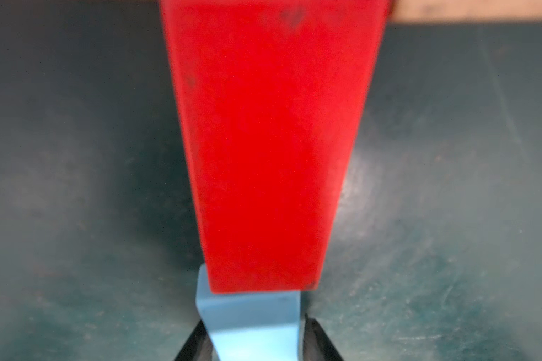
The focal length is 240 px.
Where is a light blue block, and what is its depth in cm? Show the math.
Position in the image: (251, 339)
Opposite edges: (205, 325), (300, 328)
Size in the image = sqrt((300 - 205)^2 + (328 - 325)^2) = 95 px
Actual size ≈ 3.1 cm
Distance = focal length * actual size / size in the image = 240 * 3.1 / 95 = 7.8 cm
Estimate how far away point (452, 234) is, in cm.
7.1
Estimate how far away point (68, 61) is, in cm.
4.2
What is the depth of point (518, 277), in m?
0.087
